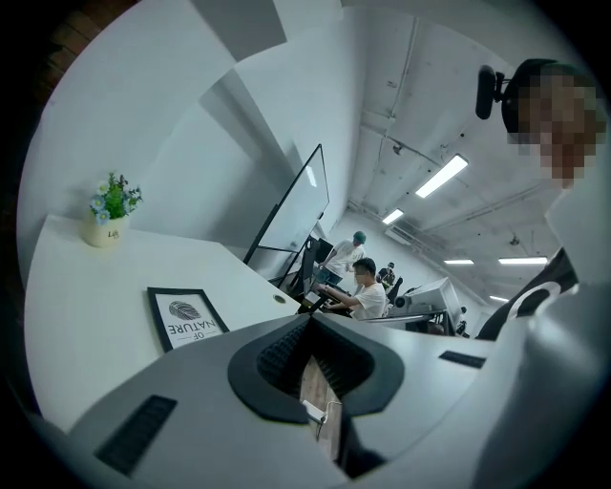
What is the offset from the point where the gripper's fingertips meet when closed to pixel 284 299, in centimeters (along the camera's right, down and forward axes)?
(-11.2, 20.6, 52.1)

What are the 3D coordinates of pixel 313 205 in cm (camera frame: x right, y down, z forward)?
(6.6, -41.5, 157.9)

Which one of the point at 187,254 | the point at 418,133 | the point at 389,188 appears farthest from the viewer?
the point at 389,188

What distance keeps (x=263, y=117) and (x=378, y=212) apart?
4920mm

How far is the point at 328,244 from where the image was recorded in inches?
112.64

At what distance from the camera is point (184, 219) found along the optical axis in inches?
26.15

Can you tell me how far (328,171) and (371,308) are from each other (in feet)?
5.741

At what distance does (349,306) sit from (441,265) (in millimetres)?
5592

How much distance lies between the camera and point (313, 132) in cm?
104.8

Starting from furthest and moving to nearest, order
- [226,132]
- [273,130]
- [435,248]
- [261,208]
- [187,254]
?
[435,248] → [261,208] → [273,130] → [226,132] → [187,254]

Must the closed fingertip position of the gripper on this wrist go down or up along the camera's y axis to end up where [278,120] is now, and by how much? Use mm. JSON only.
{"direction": "up", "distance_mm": 764}

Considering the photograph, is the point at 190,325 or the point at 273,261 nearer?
the point at 190,325

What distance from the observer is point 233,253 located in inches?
48.21

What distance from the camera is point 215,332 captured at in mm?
250

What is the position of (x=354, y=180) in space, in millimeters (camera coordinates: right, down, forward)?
(1282, -1694, 3658)

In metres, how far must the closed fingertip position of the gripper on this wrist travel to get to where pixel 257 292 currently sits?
0.506

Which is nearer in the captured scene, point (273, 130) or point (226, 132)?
point (226, 132)

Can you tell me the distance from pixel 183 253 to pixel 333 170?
210.6 centimetres

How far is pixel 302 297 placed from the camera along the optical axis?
148.5 centimetres

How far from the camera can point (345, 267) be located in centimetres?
213.7

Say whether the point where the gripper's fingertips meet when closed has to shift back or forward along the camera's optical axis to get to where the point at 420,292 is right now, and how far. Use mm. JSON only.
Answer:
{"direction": "forward", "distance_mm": 71}

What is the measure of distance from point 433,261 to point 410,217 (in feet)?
7.117

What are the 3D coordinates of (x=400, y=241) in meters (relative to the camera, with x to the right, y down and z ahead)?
(3.320, -0.063, 4.646)

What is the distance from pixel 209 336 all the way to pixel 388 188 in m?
4.192

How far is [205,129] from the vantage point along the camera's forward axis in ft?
1.644

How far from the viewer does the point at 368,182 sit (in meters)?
3.360

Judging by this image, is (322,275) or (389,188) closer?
(322,275)
